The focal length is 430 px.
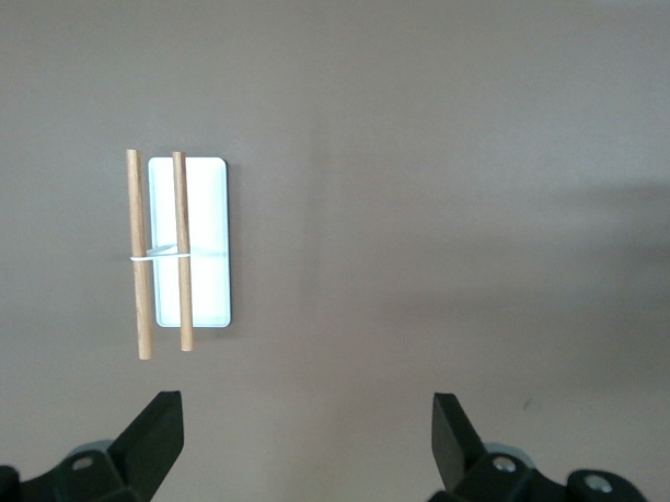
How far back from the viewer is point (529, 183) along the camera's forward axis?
0.598 m

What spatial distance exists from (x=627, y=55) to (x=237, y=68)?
0.532m

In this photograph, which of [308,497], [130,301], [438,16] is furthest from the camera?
[308,497]

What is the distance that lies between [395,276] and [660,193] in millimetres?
396

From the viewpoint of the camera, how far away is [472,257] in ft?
1.998

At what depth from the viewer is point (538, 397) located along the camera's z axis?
63.6cm

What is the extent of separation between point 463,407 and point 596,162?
1.323ft

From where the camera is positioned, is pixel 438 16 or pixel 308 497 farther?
pixel 308 497

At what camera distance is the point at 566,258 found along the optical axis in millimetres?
611

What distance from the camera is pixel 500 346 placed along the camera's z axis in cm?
62.5

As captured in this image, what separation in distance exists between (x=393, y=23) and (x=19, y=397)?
2.499ft

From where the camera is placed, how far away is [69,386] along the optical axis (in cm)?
62.3

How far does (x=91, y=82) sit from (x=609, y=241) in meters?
0.758

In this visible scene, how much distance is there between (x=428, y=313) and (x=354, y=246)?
14.7 centimetres

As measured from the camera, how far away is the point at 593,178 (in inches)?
23.56

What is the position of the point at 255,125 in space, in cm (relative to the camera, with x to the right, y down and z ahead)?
(-10.9, -17.2, 58.3)

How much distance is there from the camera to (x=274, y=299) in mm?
612

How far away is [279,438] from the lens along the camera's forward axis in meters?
0.637

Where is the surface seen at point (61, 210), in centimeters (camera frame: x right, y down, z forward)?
(-38.4, -5.7, 59.2)

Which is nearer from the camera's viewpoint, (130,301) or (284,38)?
(284,38)

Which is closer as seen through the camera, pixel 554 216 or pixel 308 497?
pixel 554 216

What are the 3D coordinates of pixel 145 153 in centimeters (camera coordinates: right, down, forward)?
(-26.3, -13.4, 58.5)

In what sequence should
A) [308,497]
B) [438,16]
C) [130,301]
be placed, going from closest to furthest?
[438,16], [130,301], [308,497]
